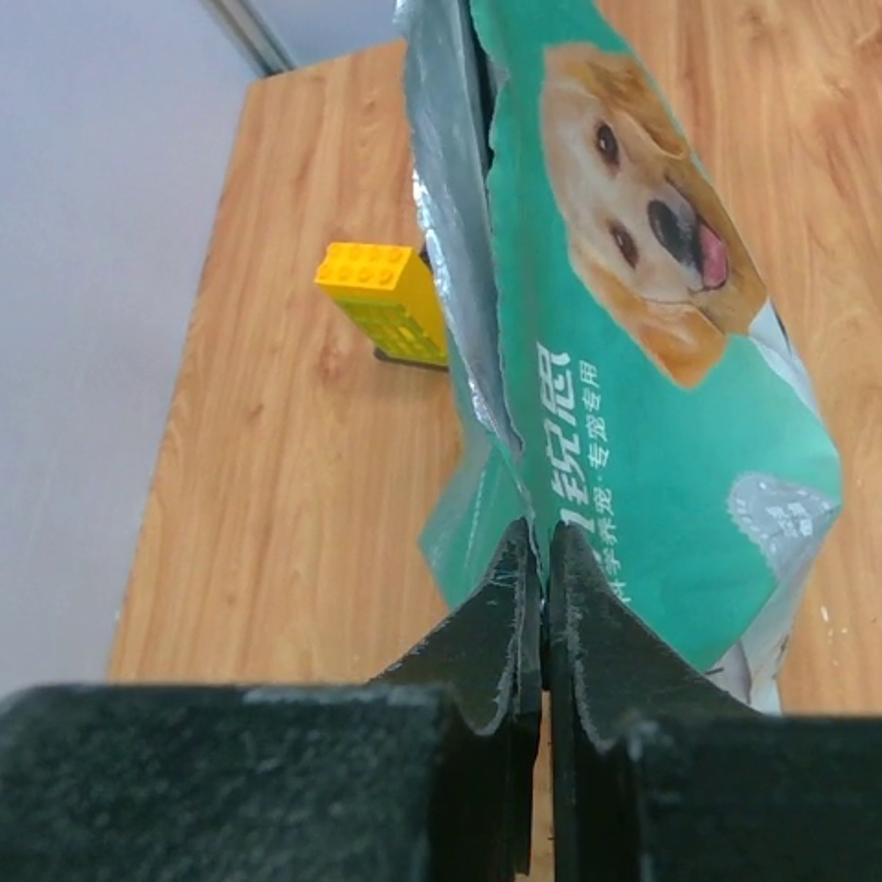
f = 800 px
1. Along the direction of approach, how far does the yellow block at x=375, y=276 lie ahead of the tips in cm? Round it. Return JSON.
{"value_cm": 31}
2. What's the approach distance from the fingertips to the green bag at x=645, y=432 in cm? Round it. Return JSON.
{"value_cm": 5}
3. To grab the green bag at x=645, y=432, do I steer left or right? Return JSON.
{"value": "right"}
